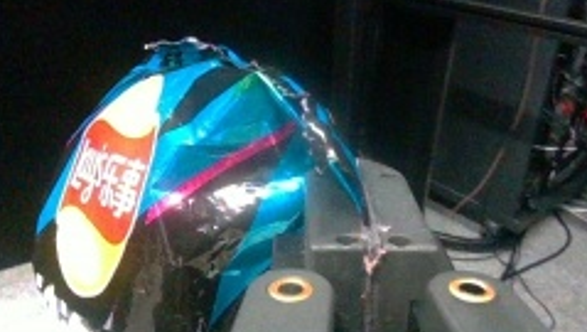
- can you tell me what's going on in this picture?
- a shiny blue and black lay's chip bag is by the dark gripper fingers, with some cables and dark equipment in the background on the right.
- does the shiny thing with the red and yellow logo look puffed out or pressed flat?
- it looks puffed out.
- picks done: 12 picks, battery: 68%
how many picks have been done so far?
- 12 picks
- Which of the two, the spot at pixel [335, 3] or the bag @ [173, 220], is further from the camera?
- The spot at pixel [335, 3].
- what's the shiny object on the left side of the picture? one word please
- bag
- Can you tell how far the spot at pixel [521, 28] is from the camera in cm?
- 101.1 cm.
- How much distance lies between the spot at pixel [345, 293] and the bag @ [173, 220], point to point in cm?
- 4.1 cm.
